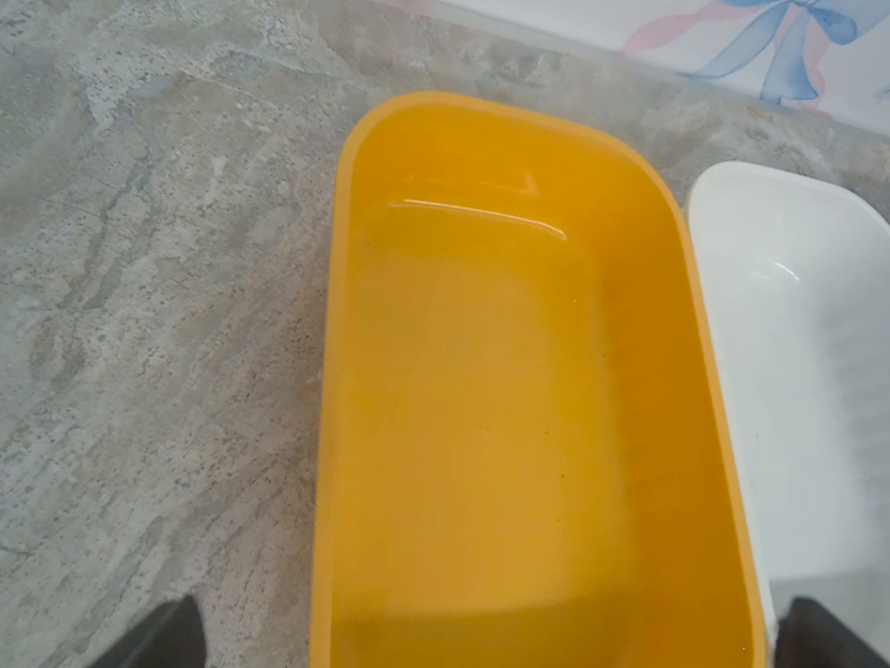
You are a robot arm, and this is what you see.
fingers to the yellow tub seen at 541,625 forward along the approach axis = 4 inches.
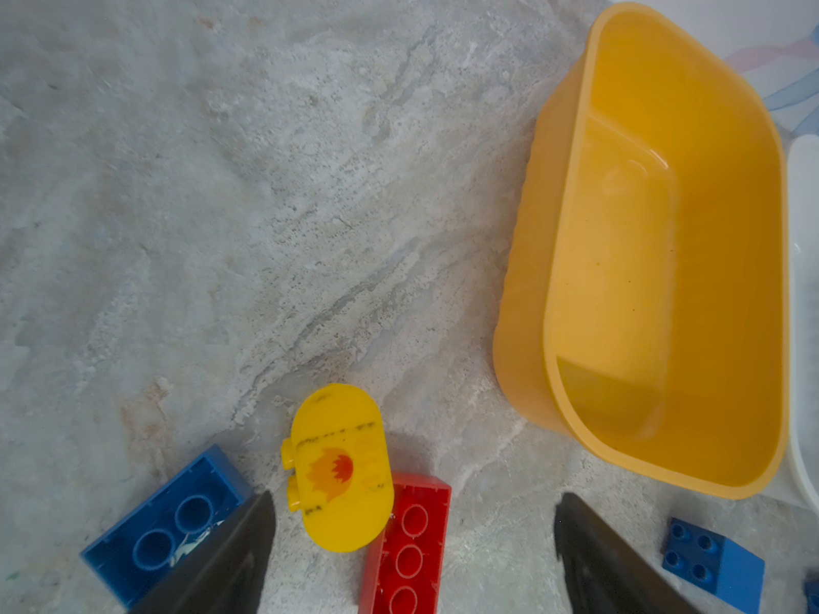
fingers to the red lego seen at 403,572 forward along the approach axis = 1 inch.
